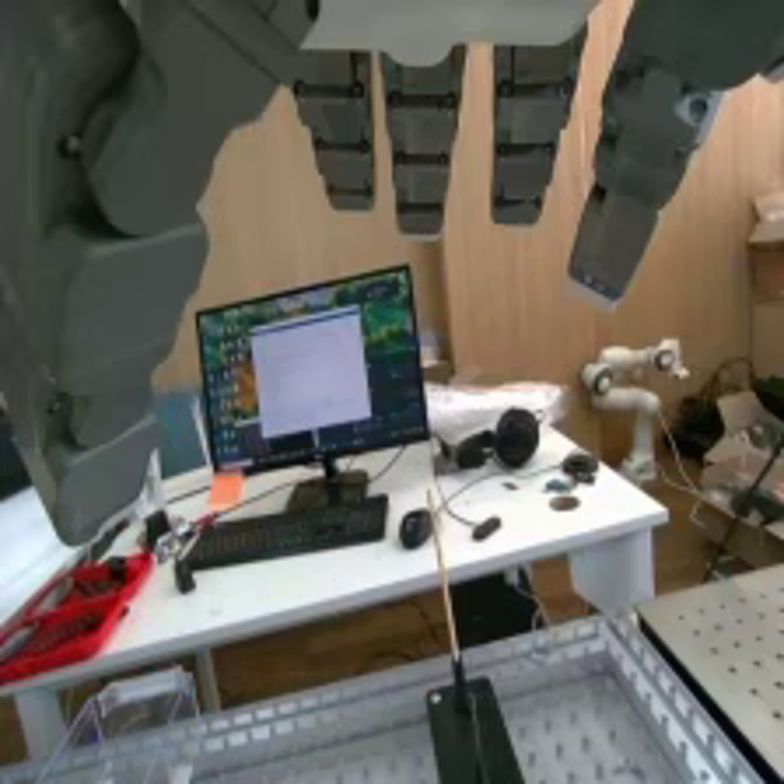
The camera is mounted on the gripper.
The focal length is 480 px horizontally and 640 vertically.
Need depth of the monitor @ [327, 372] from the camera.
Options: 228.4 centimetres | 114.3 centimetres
114.3 centimetres
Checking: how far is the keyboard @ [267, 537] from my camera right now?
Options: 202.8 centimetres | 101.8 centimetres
101.8 centimetres
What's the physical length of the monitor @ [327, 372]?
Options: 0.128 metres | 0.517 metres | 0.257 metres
0.517 metres
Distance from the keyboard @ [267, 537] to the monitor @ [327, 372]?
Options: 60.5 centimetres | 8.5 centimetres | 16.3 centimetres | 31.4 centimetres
31.4 centimetres
